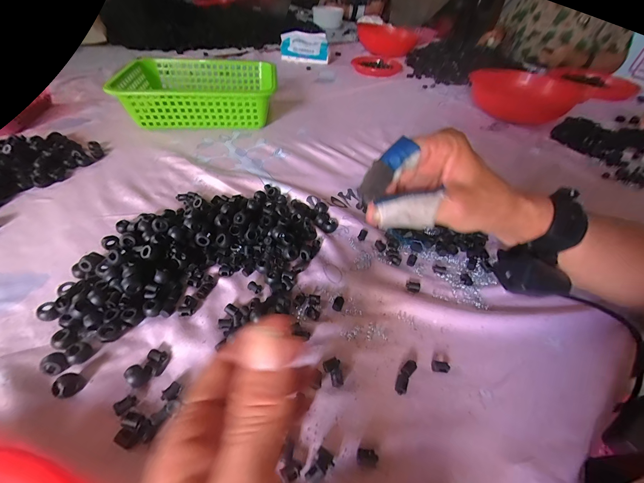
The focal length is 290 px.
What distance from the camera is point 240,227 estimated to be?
13.49 inches

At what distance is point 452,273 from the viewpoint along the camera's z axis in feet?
1.09

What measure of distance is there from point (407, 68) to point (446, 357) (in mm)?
910

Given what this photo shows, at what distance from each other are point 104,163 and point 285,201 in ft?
1.01

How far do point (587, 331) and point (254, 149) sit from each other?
0.52 m

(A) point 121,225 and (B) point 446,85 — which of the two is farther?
(B) point 446,85

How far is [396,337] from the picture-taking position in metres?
0.28

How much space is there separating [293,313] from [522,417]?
0.693 feet

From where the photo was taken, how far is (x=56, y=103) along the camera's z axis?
60.0 cm

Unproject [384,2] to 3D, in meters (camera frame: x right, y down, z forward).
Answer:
(0.304, -1.168, 1.403)

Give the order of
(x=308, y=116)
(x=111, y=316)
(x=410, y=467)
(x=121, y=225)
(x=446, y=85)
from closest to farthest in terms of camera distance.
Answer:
(x=410, y=467)
(x=111, y=316)
(x=121, y=225)
(x=308, y=116)
(x=446, y=85)

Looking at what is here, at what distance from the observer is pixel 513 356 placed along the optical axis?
273 millimetres

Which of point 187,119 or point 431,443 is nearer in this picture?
point 431,443

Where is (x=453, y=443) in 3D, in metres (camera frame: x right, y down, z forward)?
(0.099, 0.153, 0.217)

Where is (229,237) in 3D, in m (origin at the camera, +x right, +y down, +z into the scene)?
(-0.109, -0.004, 0.336)

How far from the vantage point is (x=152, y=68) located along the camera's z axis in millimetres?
608

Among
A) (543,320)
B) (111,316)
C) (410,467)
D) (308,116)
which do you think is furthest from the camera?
(308,116)

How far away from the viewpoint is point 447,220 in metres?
0.22

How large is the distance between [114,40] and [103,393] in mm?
1097

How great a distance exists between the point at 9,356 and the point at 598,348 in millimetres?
533

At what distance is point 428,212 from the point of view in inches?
8.42

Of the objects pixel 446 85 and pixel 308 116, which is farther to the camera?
pixel 446 85

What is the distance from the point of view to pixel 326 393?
24.0 centimetres
